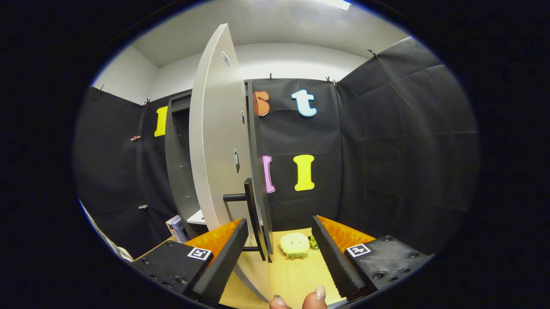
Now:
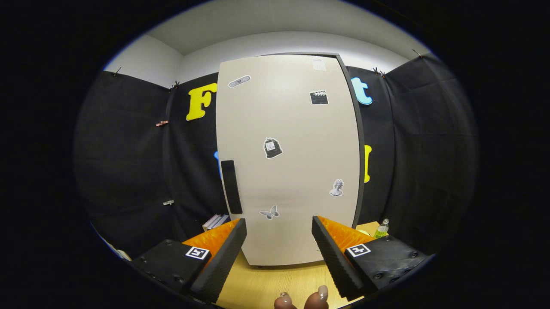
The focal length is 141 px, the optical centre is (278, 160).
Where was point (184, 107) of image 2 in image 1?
[153, 124]
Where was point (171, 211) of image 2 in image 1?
[146, 214]
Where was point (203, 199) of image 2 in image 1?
[170, 204]
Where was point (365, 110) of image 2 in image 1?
[309, 121]
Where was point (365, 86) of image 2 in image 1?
[311, 97]
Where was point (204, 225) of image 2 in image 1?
[167, 225]
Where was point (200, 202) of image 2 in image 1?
[168, 207]
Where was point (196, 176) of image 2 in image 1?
[162, 184]
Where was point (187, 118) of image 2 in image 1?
[155, 134]
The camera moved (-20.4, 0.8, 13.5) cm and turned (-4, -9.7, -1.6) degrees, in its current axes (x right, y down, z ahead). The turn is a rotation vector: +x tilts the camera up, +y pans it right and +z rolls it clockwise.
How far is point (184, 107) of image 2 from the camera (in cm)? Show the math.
Same point in image 1: (153, 124)
Lens distortion: too large to triangulate
Depth by eye ≈ 78.9 cm
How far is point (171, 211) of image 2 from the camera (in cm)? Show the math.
Same point in image 1: (146, 214)
Lens distortion: too large to triangulate
Depth by eye ≈ 73.9 cm
